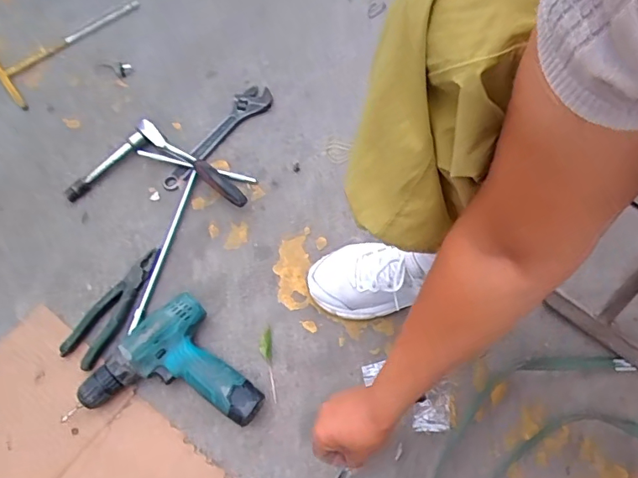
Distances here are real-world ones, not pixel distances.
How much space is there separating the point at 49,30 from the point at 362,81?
0.60 metres

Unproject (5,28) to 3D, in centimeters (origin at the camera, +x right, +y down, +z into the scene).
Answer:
(-56.9, -38.3, 91.4)

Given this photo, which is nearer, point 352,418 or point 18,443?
point 352,418

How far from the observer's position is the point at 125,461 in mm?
629

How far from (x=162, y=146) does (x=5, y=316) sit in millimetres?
336

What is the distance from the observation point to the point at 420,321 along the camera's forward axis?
412 mm

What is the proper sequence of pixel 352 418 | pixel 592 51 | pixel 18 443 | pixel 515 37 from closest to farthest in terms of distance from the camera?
pixel 592 51
pixel 515 37
pixel 352 418
pixel 18 443

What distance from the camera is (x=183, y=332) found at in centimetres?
66.3

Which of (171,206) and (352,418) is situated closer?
(352,418)

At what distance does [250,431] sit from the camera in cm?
64.5

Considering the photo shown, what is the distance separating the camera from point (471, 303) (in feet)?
1.27

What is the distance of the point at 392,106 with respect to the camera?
1.174 ft

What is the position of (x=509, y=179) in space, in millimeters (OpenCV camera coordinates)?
(110, -35, 291)

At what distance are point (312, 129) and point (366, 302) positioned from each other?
1.063ft

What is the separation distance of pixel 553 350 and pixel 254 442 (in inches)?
16.39

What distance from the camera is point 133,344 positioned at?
2.106 ft

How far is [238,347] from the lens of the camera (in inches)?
27.08

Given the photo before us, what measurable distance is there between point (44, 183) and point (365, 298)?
541mm

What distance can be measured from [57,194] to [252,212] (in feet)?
1.02

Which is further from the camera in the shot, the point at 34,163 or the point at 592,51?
the point at 34,163

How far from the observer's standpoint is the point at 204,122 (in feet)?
2.79

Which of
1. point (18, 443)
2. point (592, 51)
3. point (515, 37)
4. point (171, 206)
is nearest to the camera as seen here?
point (592, 51)

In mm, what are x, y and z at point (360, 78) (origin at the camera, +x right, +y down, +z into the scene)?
(72, -279, 873)
